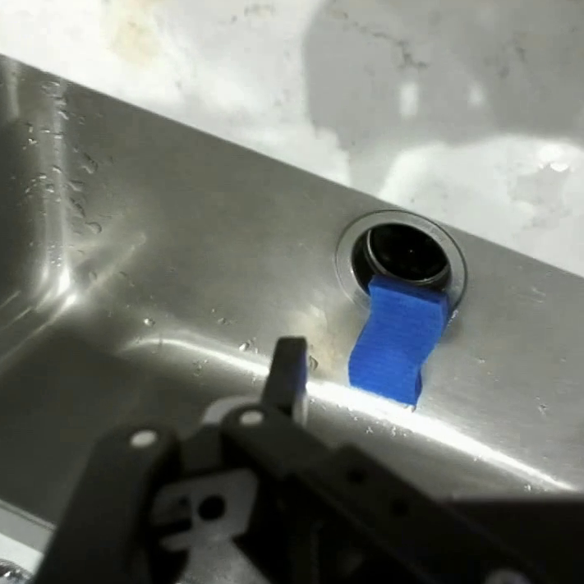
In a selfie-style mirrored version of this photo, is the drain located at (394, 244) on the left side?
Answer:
yes
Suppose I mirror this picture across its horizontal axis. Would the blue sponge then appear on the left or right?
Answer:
right
